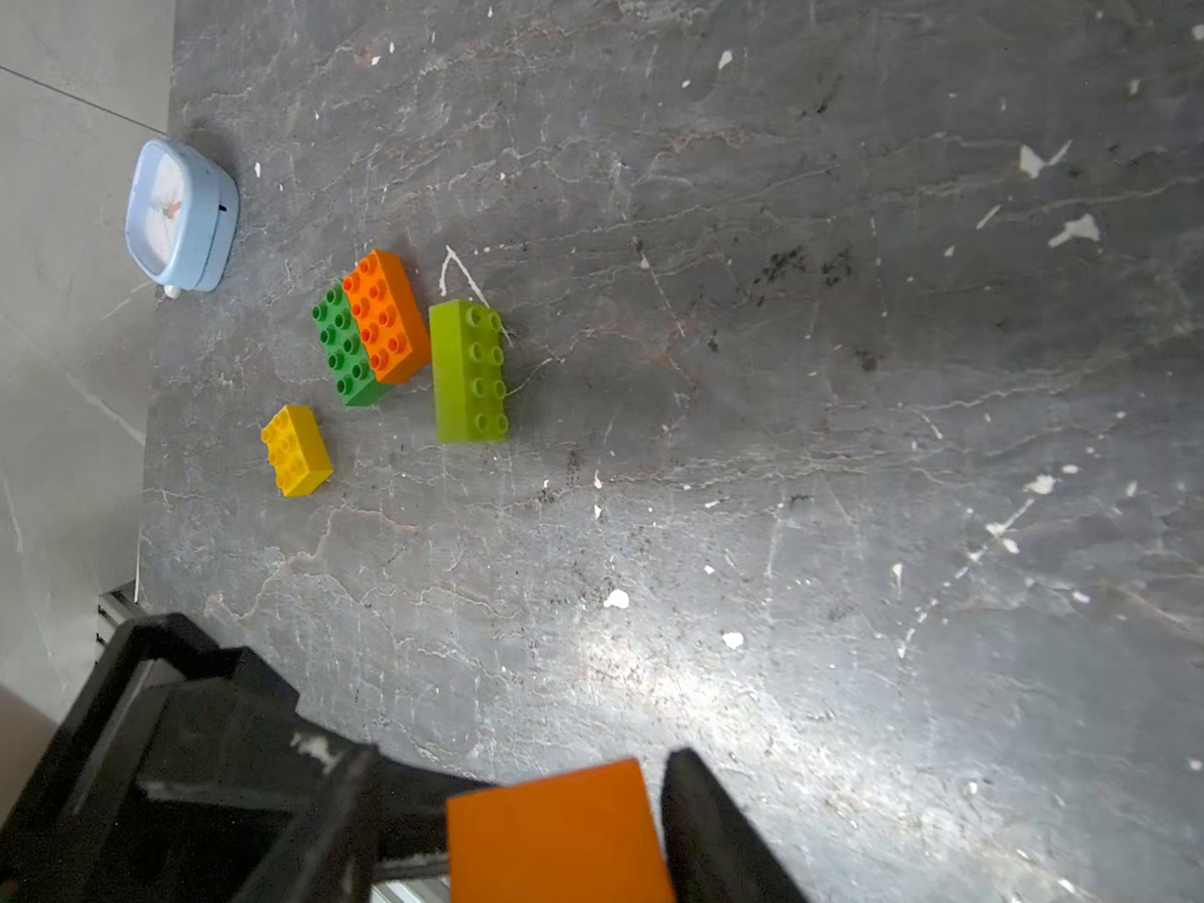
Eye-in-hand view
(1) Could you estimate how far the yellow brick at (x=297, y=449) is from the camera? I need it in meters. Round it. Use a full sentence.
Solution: Relative to the camera, the yellow brick at (x=297, y=449) sits at a depth of 0.36 metres.
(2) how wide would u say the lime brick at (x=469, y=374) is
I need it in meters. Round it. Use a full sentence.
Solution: In reality, the lime brick at (x=469, y=374) is 0.03 metres wide.
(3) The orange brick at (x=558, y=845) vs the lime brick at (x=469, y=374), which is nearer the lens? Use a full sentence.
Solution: From the camera's viewpoint, the closer of the orange brick at (x=558, y=845) and the lime brick at (x=469, y=374) is the orange brick.
